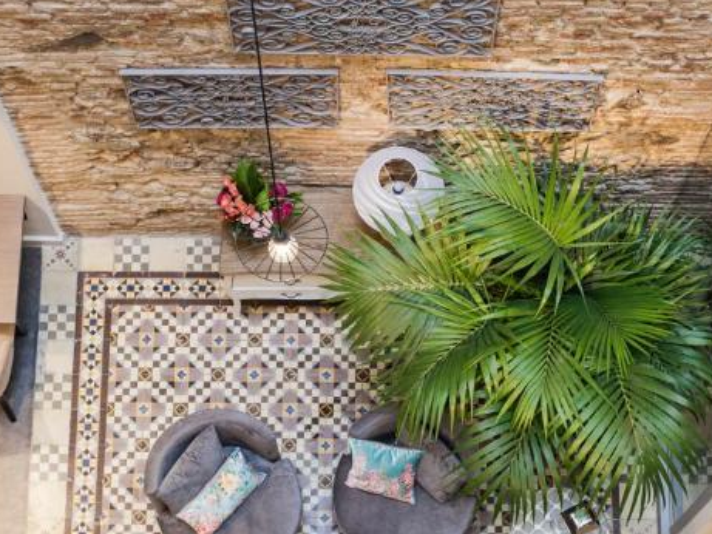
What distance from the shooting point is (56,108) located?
6315mm

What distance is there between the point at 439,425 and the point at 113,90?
2024 millimetres

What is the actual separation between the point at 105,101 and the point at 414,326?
166cm

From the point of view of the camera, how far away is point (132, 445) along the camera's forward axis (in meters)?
7.28

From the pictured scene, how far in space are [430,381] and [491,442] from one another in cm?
39

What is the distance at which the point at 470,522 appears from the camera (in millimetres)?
6715

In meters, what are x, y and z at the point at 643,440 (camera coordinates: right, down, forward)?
(1.14, 0.69, 5.67)

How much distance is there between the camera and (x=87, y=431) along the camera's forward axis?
23.9 feet

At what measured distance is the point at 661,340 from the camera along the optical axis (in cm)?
586

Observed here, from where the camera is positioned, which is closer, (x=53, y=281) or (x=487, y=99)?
(x=487, y=99)

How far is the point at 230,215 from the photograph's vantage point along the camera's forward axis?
21.7 feet

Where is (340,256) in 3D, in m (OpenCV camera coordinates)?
(-0.07, -0.04, 6.20)

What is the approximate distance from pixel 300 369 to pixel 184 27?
2.27 meters

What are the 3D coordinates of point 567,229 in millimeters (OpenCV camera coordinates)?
(842, -150, 5747)

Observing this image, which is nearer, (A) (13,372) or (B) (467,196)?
(B) (467,196)

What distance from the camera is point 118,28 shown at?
5.71m

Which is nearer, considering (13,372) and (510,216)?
(510,216)

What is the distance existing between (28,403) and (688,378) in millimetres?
3406

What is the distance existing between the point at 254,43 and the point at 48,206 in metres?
2.02

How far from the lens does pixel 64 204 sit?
732cm

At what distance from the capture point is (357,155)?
6815 mm
